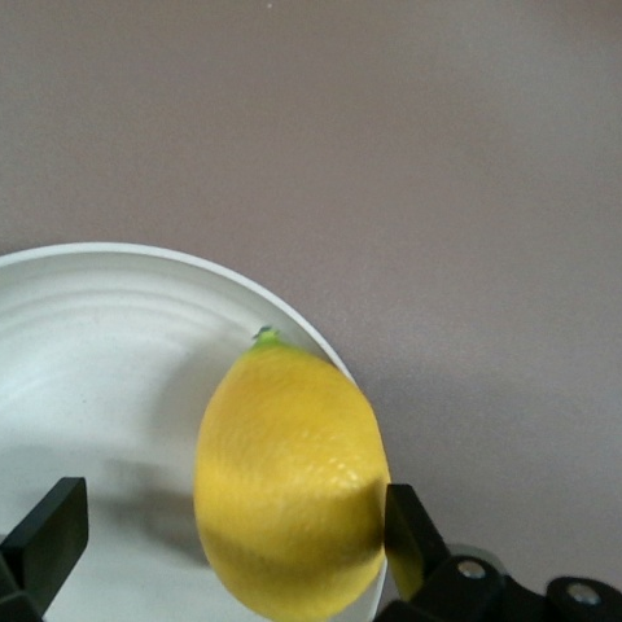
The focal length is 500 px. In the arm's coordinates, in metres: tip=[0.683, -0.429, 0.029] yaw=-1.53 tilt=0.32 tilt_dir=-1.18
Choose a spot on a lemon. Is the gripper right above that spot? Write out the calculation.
Lemon: pixel (289, 481)
Going straight down, the gripper lands at: (235, 506)
Offset right in the image: about 0.008 m
Offset up in the image: about 0.018 m
Image right, in the arm's axes = (cos(yaw), sin(yaw)) = (cos(-1.53), sin(-1.53)) = (0.041, -0.999)
Image up, in the arm's axes = (-sin(yaw), cos(yaw)) = (0.999, 0.041)
Move = offset right * image right + offset up * image up = 0.008 * (0.041, -0.999) + 0.018 * (0.999, 0.041) = (0.018, -0.007) m
Target = tip + move = (0.683, -0.429) + (0.018, -0.007) = (0.701, -0.436) m
Length of the move = sqrt(0.018^2 + (-0.007)^2) = 0.019 m
Lined up (within 0.02 m)? 0.019 < 0.02, so yes
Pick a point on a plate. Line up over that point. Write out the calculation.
Plate: pixel (3, 388)
Going straight down, the gripper lands at: (235, 506)
Offset right in the image: about -0.071 m
Offset up in the image: about 0.041 m
Image right, in the arm's axes = (cos(yaw), sin(yaw)) = (cos(-1.53), sin(-1.53)) = (0.041, -0.999)
Image up, in the arm's axes = (-sin(yaw), cos(yaw)) = (0.999, 0.041)
Move = offset right * image right + offset up * image up = -0.071 * (0.041, -0.999) + 0.041 * (0.999, 0.041) = (0.038, 0.073) m
Target = tip + move = (0.683, -0.429) + (0.038, 0.073) = (0.721, -0.356) m
Length of the move = sqrt(0.038^2 + 0.073^2) = 0.082 m
Lined up before moving (within 0.02 m)? 0.082 >= 0.02, so no
